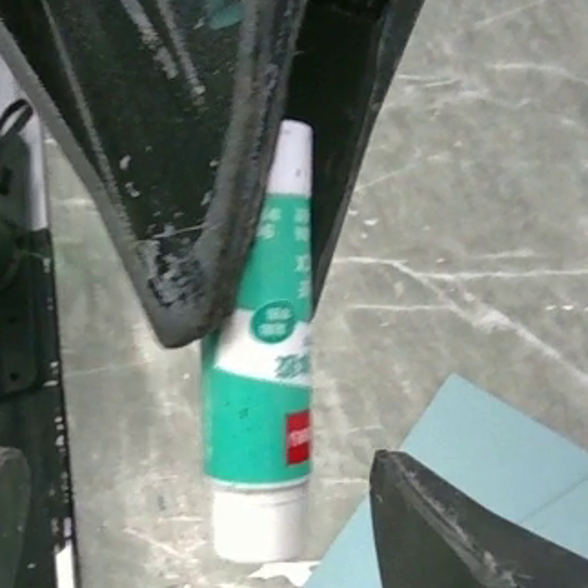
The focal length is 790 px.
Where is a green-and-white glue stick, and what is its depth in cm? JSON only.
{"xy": [257, 354], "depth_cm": 12.9}
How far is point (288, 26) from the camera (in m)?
0.11
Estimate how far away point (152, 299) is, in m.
0.13
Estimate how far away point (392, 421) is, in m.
0.44
